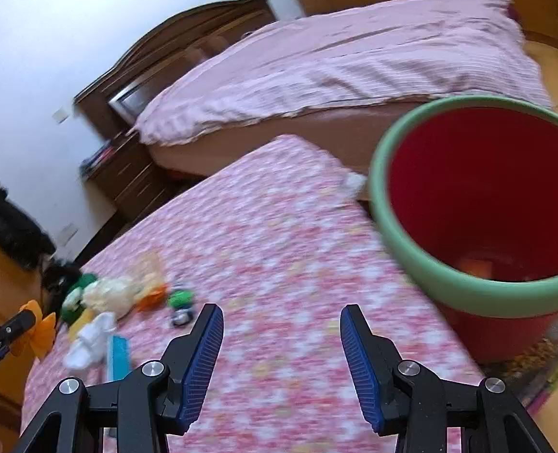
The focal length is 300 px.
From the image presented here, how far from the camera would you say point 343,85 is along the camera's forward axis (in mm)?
715

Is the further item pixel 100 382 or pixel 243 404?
pixel 100 382

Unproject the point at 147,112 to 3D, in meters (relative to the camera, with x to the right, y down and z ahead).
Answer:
(-0.855, -0.743, 1.706)

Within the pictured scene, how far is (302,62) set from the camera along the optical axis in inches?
40.51

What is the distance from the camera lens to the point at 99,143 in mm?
1790

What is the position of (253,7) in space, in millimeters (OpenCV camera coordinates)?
(-256, -2117, 2315)

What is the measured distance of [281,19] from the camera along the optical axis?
8.672 ft

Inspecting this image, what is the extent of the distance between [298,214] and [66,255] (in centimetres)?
213.2

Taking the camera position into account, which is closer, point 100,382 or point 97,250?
point 100,382

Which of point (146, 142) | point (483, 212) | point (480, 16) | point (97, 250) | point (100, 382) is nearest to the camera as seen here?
point (100, 382)

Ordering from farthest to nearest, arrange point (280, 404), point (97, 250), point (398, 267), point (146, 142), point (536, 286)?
1. point (97, 250)
2. point (146, 142)
3. point (398, 267)
4. point (280, 404)
5. point (536, 286)

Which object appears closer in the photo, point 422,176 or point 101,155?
point 422,176

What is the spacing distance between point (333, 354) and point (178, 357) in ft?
0.413

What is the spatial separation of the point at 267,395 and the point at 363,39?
1.164 metres

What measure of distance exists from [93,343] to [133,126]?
1.829 meters

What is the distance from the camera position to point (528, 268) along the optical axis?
0.299 meters

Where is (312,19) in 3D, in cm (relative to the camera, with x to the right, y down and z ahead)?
(25.6, -166.1, 195.7)

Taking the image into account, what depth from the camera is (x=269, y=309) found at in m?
0.231

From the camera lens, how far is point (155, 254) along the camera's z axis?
13.85 inches

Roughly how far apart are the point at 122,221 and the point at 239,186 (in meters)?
1.969

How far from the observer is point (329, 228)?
0.257m

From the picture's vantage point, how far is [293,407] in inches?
6.48

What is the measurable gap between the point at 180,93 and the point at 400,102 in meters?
1.477
